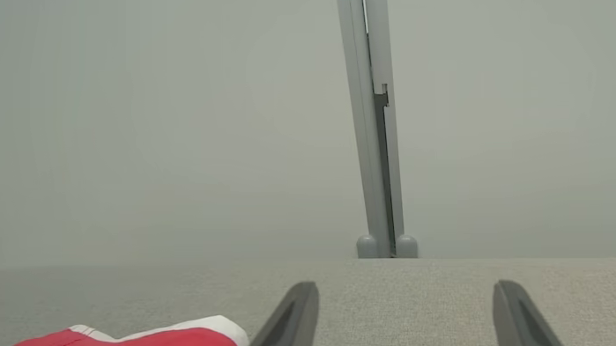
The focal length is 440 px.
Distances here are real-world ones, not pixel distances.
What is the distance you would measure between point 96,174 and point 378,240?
21.68 inches

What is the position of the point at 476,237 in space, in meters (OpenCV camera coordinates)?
(0.295, 0.109, 0.728)

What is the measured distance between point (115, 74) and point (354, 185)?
44.0cm

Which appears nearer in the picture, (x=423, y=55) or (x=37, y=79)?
(x=423, y=55)

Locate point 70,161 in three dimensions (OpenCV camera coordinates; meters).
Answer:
(-0.441, -0.014, 0.940)

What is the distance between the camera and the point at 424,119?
0.696 meters

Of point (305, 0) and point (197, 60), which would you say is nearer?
point (305, 0)

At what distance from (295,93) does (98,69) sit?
34.3cm

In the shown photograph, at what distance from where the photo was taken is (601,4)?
0.564 m

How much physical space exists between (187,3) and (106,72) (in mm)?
198

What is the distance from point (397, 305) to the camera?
35.7 cm

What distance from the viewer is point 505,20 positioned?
24.15 inches

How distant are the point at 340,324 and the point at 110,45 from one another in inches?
26.47

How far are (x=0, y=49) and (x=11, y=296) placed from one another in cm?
54.2

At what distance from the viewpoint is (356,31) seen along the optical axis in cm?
69.4

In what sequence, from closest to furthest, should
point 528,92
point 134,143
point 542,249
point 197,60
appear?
point 528,92
point 542,249
point 197,60
point 134,143

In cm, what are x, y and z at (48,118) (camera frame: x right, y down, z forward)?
(-46.2, -9.0, 92.0)

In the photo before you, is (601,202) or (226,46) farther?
(226,46)

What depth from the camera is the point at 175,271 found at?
513 millimetres

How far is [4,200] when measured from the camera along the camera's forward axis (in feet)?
3.374

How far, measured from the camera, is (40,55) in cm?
87.6

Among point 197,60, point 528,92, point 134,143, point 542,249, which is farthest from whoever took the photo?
point 134,143

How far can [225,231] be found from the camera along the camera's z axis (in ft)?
2.915
